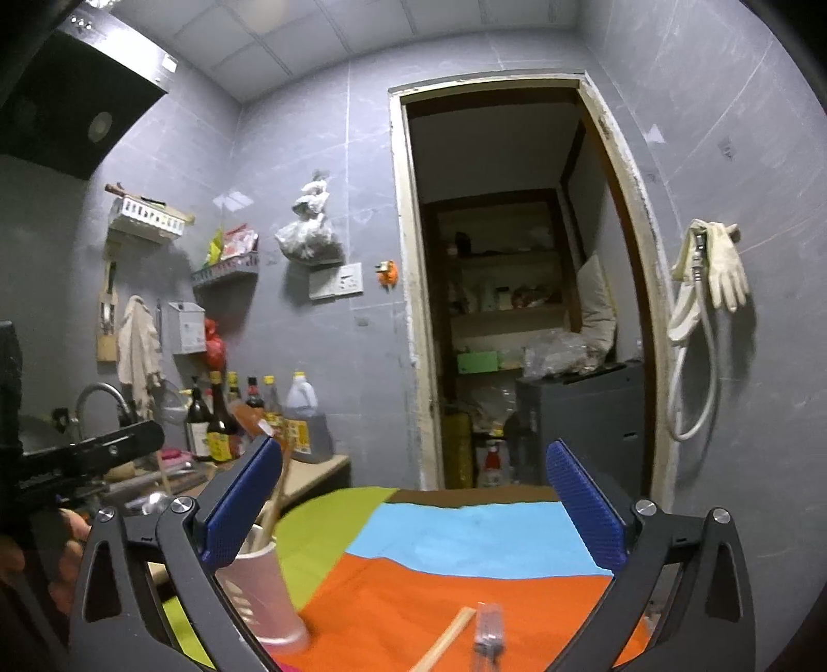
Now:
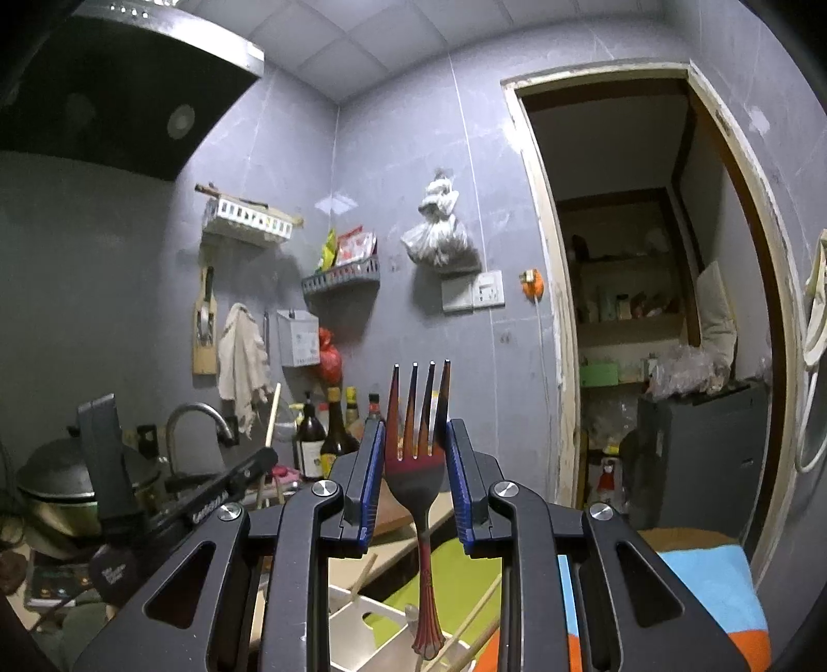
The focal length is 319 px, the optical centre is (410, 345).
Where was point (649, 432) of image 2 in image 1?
[525, 412]
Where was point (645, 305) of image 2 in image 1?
[526, 297]
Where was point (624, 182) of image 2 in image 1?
[512, 183]
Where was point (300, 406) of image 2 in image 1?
[189, 391]
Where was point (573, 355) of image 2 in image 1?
[426, 337]
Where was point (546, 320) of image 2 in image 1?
[399, 306]
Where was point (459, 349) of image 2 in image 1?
[324, 333]
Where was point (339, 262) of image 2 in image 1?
[223, 257]
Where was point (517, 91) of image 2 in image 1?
[402, 98]
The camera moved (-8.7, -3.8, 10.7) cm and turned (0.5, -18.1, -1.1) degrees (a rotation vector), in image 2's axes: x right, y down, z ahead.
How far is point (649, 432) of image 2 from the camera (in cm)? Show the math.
Match in image 1: (525, 412)
Lens distortion: too large to triangulate
Depth ~ 101.0 cm
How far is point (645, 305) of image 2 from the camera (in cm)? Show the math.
Match in image 1: (526, 297)
Lens distortion: too large to triangulate
Depth ~ 157.0 cm
